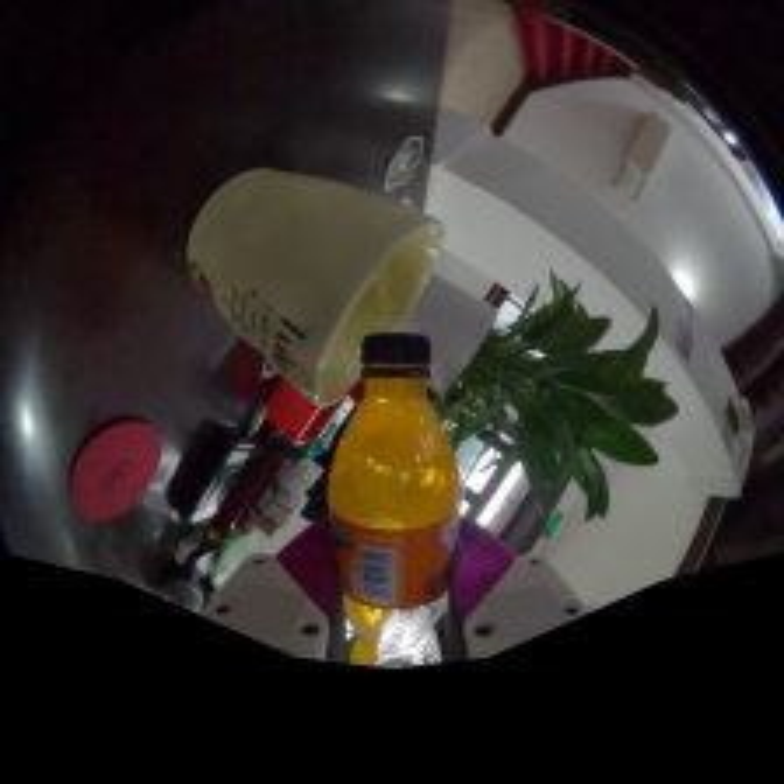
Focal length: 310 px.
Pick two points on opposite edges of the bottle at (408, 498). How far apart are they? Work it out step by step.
True size ≈ 4.9 cm
Edges: (330, 498), (460, 498)
Apparent size = 460 − 330 = 130 px
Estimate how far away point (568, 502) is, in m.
3.173
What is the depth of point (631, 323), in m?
0.892
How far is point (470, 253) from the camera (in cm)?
125.3
